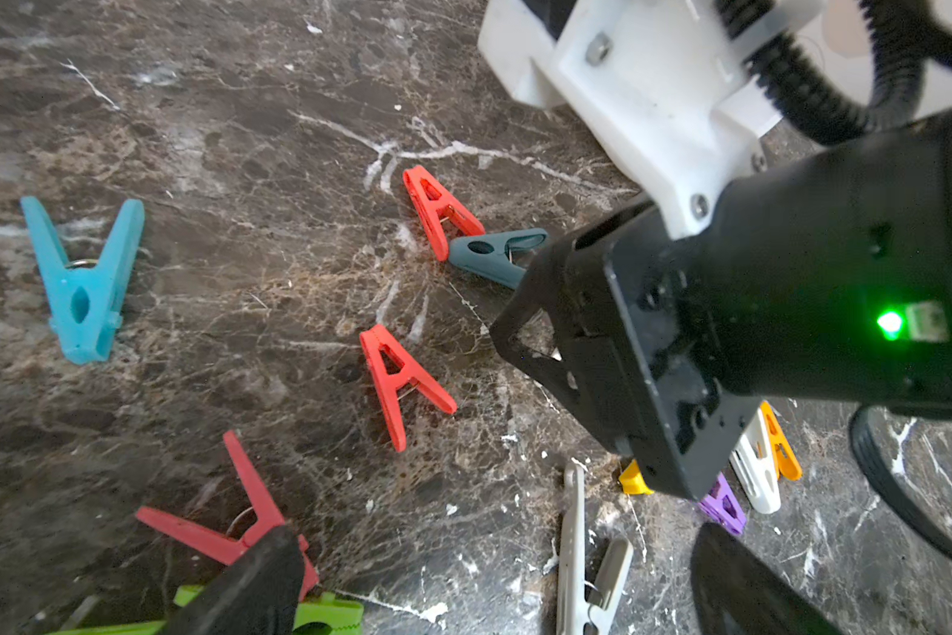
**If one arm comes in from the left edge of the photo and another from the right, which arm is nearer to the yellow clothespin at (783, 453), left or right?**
Right.

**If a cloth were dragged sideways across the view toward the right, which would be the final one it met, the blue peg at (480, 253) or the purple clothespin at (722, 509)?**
The purple clothespin.

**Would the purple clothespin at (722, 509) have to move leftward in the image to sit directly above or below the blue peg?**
Yes.

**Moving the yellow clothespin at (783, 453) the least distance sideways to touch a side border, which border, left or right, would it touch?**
Right.

